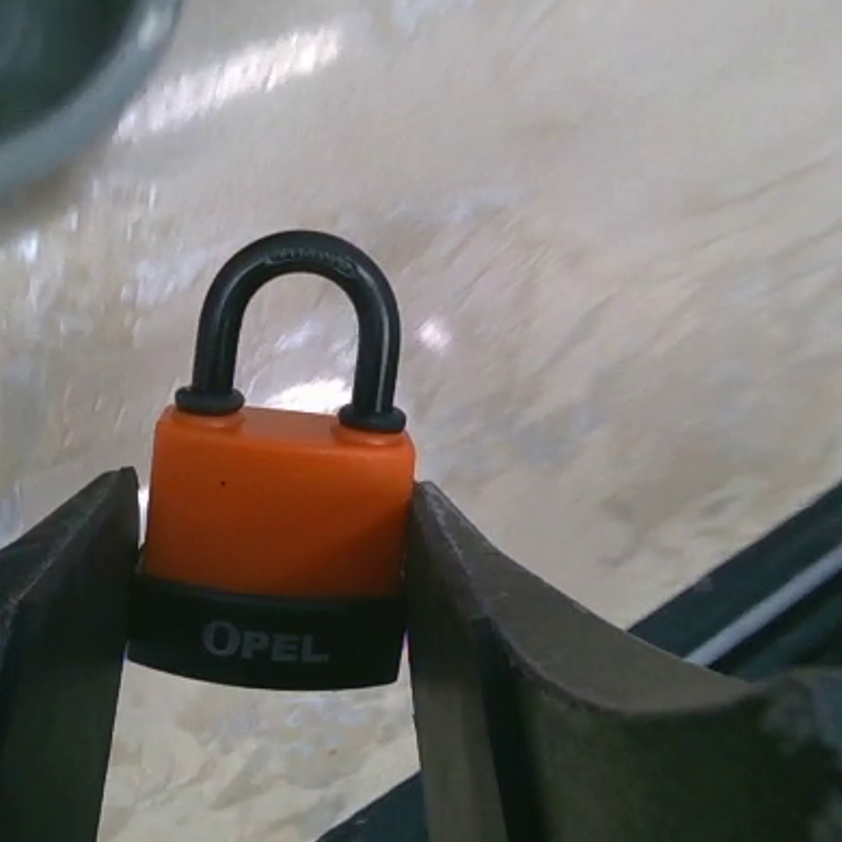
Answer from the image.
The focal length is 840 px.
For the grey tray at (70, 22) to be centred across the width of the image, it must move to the right.
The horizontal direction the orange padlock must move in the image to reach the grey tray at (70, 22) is left.
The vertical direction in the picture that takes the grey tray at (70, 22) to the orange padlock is down.
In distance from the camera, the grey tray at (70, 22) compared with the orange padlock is farther.
